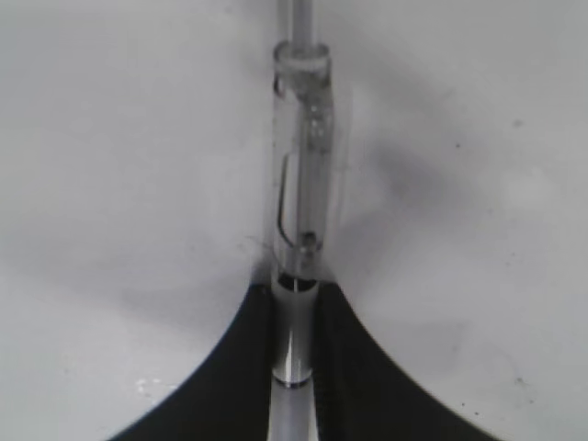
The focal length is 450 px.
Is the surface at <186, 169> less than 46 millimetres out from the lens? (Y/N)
N
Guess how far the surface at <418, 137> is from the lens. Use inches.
4
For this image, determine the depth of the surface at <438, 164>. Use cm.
10
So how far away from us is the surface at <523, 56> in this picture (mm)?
89
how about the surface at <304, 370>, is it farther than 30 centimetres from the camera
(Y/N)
N
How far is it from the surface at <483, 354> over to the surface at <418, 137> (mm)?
69
